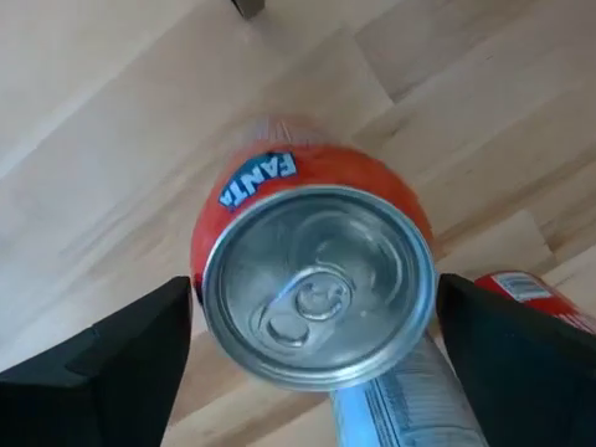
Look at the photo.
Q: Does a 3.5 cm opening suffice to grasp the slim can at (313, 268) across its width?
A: No.
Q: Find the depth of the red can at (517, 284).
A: The distance from the camera to the red can at (517, 284) comes out to 20.9 cm.
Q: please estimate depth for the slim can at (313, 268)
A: Looking through the camera, the slim can at (313, 268) is about 9.4 cm away.
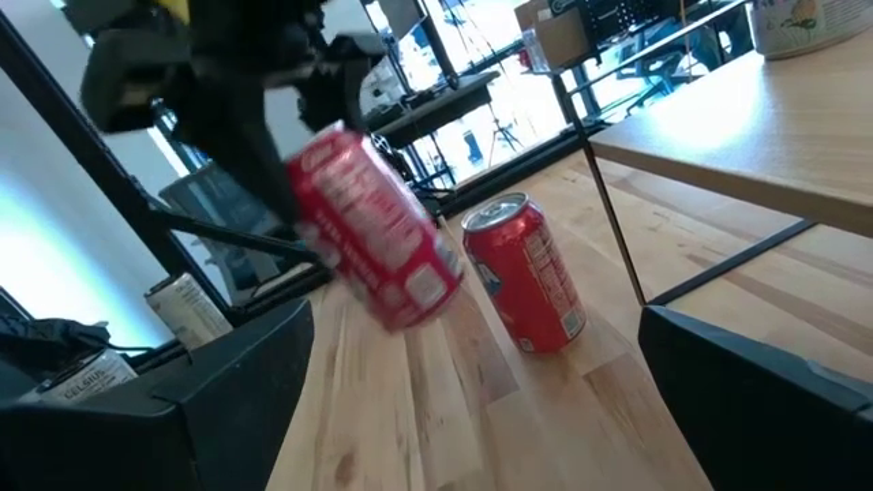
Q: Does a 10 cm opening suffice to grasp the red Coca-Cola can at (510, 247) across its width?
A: Yes.
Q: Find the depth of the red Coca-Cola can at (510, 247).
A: The distance from the camera to the red Coca-Cola can at (510, 247) comes out to 31.9 cm.
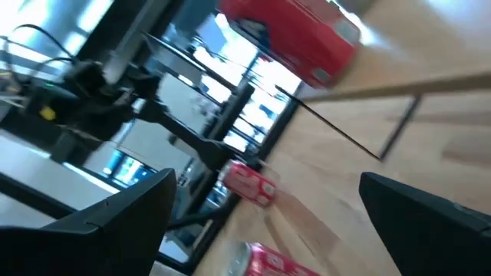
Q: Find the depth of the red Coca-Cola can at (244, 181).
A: The distance from the camera to the red Coca-Cola can at (244, 181) comes out to 54.7 cm.
